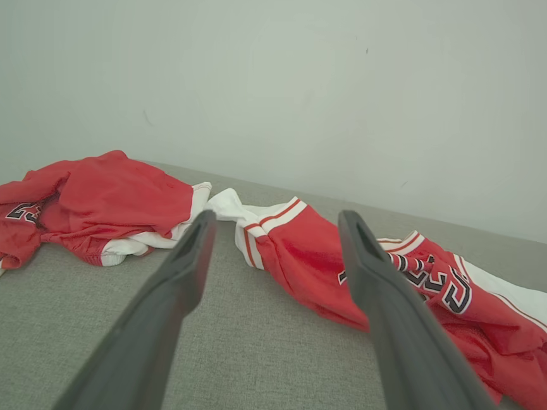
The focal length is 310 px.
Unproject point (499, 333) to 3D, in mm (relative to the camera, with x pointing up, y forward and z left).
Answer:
(-115, 274, -202)

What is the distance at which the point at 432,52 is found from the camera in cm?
54.3

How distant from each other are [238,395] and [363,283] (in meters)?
0.19

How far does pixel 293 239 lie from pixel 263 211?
44 millimetres

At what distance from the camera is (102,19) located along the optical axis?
0.52m

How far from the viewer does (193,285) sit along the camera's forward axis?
0.08 metres

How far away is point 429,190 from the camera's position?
68.4 centimetres

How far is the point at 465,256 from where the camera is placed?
0.44 m

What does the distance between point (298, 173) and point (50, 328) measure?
1.678ft

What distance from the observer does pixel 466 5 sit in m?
0.50

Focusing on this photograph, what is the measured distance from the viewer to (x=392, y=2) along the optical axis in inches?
19.82

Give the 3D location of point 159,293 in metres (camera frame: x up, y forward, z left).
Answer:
(-0.021, 0.074, 0.027)

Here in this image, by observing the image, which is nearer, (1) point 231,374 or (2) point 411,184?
(1) point 231,374

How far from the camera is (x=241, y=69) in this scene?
1.836ft

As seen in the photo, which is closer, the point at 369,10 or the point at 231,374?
the point at 231,374

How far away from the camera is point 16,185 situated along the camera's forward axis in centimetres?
29.4

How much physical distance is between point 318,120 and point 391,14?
0.730 feet

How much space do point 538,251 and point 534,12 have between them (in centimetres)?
42.9

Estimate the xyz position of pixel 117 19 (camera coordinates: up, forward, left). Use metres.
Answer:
(0.332, 0.519, 0.280)

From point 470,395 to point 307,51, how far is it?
583 millimetres

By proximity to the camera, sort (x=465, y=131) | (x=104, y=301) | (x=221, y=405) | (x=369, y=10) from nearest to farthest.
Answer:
(x=221, y=405) → (x=104, y=301) → (x=369, y=10) → (x=465, y=131)

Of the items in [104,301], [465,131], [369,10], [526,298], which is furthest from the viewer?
[465,131]
